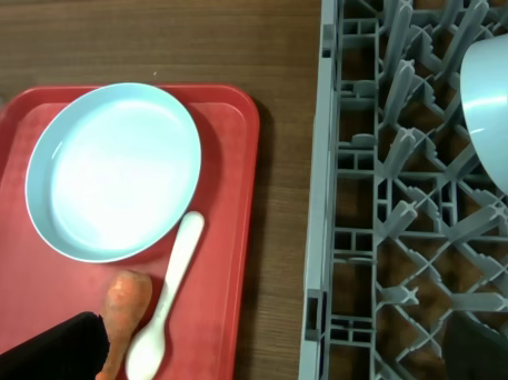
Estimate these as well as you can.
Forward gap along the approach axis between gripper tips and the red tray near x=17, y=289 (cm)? 20.9cm more.
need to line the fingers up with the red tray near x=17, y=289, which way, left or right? Should be left.
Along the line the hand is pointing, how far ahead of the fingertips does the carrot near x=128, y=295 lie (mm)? Something like 162mm.
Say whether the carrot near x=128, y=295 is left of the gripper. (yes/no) Yes.
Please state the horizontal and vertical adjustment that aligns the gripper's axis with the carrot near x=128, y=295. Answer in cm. It's 11.8cm left and 12.2cm down.
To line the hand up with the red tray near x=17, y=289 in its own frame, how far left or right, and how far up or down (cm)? Go 25.2cm left and 15.5cm down.
